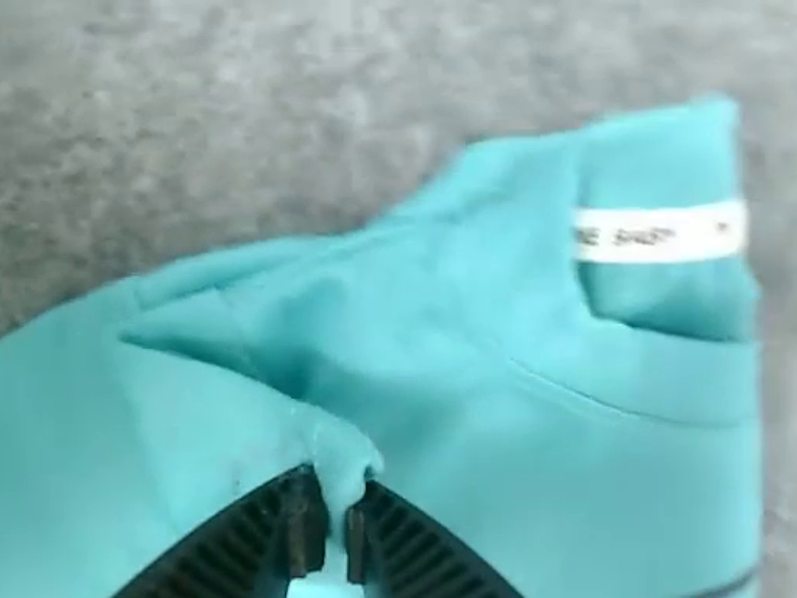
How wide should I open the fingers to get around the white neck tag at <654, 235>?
Something like 1.1 cm.

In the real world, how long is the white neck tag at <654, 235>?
3.4 cm, roughly.

